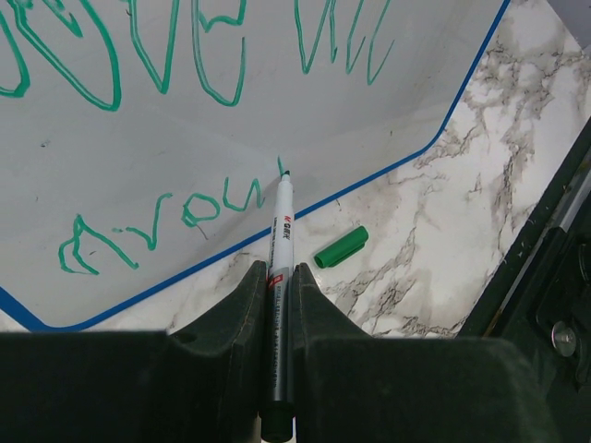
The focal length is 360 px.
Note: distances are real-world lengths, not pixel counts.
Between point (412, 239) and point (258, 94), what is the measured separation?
0.593 feet

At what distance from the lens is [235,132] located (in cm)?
15.6

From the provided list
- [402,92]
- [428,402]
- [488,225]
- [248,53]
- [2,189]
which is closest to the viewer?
[428,402]

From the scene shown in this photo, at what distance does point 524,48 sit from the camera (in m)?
0.39

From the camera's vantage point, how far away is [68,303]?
6.50 inches

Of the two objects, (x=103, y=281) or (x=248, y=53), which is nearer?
(x=248, y=53)

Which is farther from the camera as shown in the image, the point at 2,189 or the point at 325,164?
the point at 325,164

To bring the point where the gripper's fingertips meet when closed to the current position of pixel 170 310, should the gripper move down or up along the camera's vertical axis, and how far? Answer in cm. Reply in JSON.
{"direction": "down", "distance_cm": 2.9}

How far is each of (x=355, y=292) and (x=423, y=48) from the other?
0.16 meters

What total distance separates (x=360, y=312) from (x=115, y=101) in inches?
7.75

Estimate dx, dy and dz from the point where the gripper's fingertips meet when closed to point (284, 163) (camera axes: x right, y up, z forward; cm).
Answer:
(-0.1, 5.2, 4.5)

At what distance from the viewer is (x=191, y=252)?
0.20 meters

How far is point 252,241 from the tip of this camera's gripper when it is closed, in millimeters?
84

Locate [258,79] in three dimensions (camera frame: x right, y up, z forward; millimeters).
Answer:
(-16, 58, 143)

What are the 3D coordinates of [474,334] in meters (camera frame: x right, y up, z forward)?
(0.141, -0.087, 0.287)

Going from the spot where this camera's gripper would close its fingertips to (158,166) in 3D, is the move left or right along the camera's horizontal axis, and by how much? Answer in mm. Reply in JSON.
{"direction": "left", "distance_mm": 49}

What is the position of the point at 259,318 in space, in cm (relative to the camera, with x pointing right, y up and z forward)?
(-1.0, -2.4, 9.2)

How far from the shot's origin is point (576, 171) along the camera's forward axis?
1.275 feet

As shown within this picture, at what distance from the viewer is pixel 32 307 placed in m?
0.15

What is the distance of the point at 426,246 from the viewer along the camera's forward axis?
0.28 m

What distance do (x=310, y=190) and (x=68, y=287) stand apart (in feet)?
0.46

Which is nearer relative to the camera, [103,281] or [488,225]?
[103,281]

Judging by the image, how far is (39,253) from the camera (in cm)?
13.6

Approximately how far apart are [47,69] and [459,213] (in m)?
0.29

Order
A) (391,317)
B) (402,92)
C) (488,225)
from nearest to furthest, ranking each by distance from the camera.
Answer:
(402,92), (391,317), (488,225)

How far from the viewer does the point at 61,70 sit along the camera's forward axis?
0.326 feet

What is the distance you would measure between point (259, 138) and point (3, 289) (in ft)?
0.39
